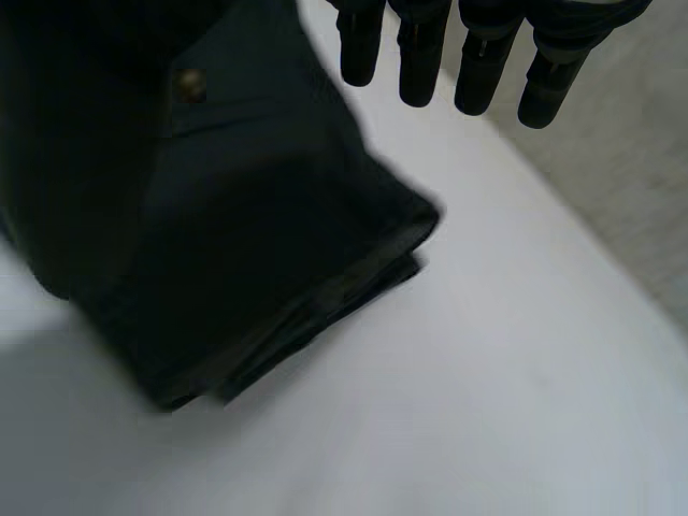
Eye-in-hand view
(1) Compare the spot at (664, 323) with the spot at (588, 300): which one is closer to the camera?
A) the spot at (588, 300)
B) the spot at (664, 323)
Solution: A
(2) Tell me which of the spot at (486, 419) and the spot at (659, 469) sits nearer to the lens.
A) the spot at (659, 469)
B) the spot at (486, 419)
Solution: B
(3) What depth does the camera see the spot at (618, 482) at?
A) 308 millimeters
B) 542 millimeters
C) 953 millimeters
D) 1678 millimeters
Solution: A
